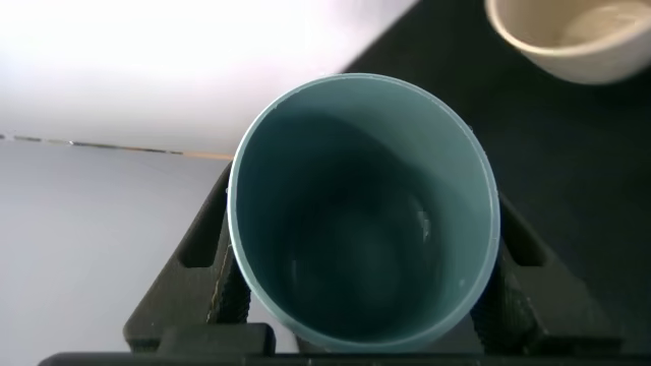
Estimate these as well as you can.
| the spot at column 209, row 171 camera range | 19 inches |
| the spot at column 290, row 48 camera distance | 14 inches |
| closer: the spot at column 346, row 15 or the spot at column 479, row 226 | the spot at column 479, row 226 |
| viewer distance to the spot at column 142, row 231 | 16 inches |
